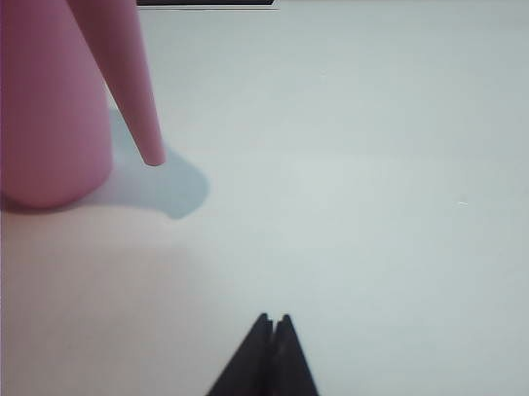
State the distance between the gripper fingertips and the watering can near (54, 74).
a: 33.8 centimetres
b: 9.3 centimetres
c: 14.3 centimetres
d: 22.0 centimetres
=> d
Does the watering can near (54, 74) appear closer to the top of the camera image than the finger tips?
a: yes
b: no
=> a
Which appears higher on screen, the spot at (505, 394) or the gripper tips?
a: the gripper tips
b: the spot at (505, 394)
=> a
